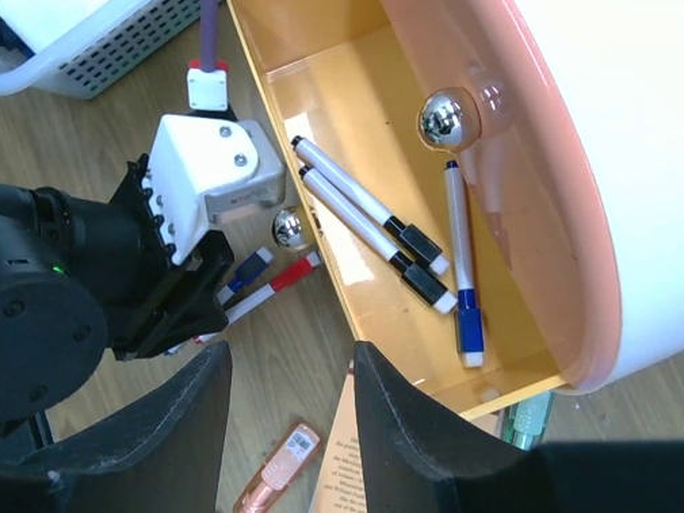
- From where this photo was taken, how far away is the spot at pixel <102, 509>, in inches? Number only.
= 2.3
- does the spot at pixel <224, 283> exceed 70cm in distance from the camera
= No
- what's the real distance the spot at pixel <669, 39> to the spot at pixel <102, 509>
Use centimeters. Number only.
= 17.1
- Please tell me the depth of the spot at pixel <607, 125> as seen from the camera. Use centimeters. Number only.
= 14.8
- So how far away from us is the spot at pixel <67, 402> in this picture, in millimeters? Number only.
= 397
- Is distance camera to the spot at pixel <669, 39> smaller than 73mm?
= No
